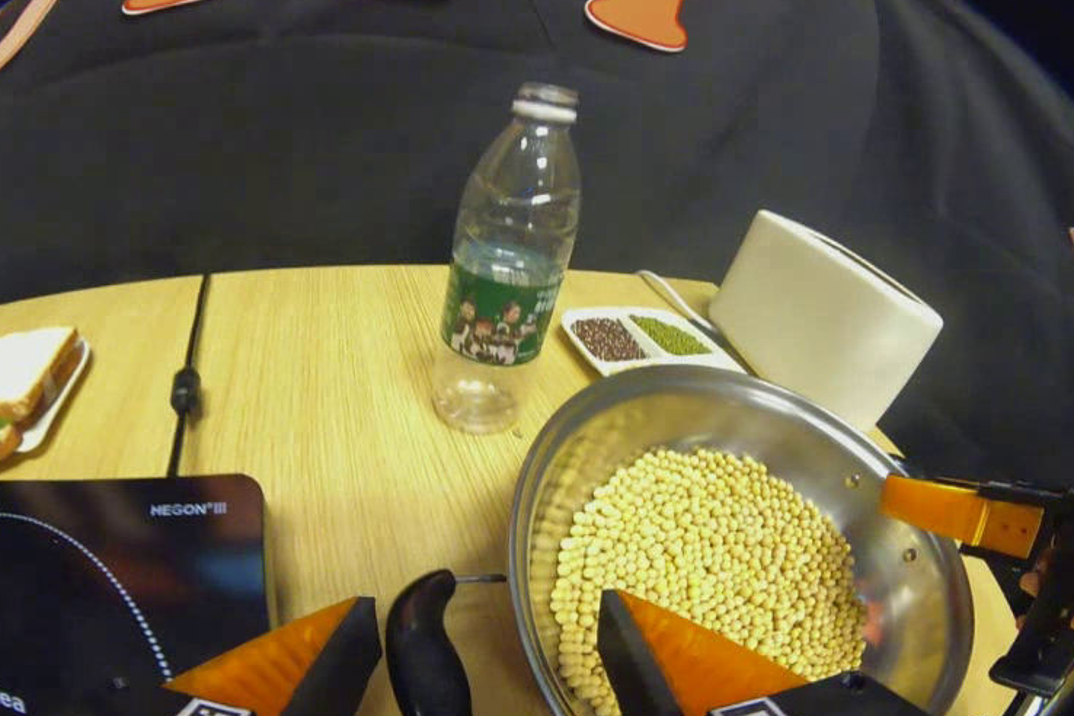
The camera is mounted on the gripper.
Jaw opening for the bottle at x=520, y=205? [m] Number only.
0.059
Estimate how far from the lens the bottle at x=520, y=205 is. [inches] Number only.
8.0
